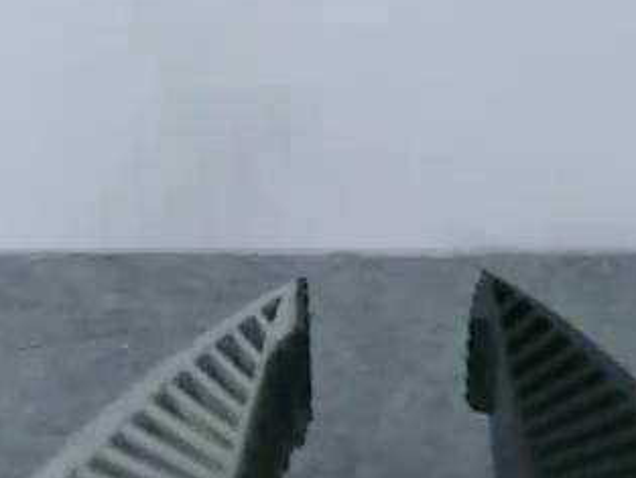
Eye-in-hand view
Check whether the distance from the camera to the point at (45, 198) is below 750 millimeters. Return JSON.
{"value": true}

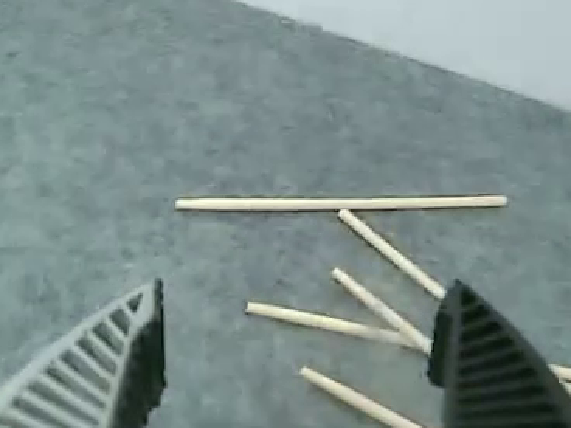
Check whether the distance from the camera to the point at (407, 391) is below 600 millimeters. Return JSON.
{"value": true}

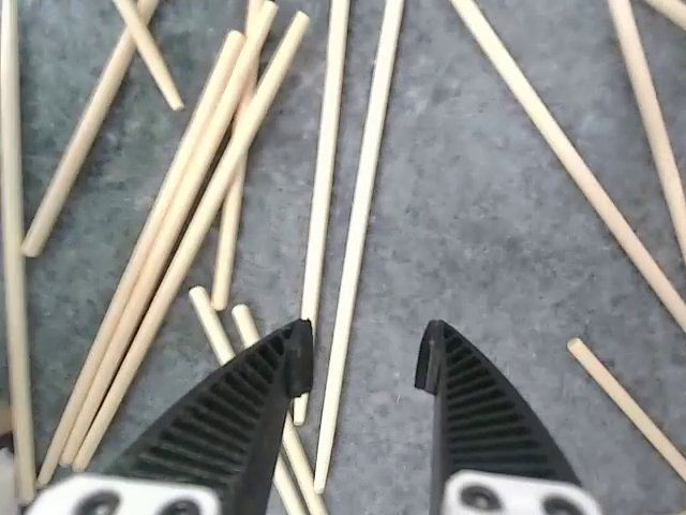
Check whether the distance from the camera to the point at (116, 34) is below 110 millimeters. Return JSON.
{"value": false}

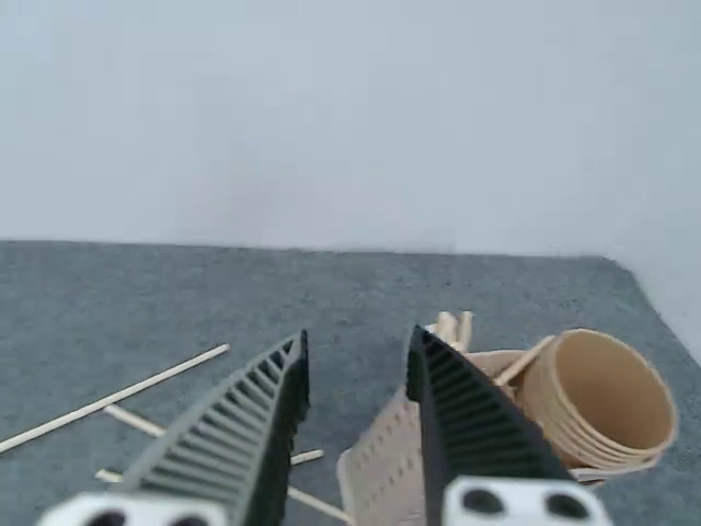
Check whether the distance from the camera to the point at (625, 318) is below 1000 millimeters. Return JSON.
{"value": true}

